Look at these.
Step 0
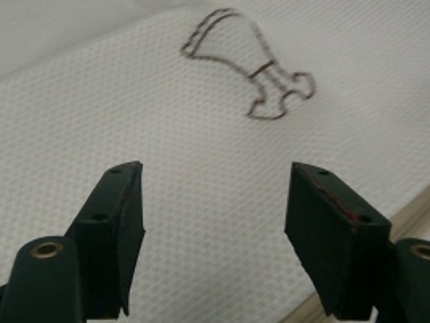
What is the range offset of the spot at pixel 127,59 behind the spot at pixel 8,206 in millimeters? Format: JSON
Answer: {"value_mm": 52}
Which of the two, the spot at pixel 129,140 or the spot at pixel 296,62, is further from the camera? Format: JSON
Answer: {"value": "spot at pixel 296,62"}
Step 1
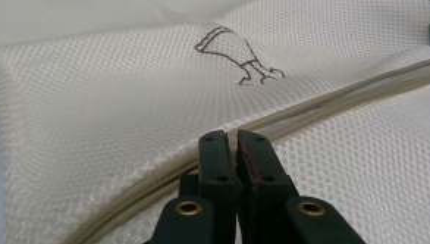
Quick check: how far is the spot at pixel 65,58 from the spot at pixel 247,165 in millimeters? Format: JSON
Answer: {"value_mm": 196}
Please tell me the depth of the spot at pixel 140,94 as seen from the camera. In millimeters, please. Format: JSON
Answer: {"value_mm": 240}
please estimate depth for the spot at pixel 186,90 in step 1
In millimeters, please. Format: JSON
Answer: {"value_mm": 254}
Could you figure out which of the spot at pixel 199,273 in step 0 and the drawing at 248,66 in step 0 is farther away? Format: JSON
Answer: {"value": "drawing at 248,66 in step 0"}
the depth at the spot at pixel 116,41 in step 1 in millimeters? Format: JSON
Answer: {"value_mm": 255}
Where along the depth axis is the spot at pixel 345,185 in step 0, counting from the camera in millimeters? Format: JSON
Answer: {"value_mm": 90}
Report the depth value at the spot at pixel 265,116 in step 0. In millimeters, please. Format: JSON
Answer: {"value_mm": 197}
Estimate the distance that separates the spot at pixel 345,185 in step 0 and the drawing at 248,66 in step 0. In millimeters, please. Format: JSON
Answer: {"value_mm": 143}
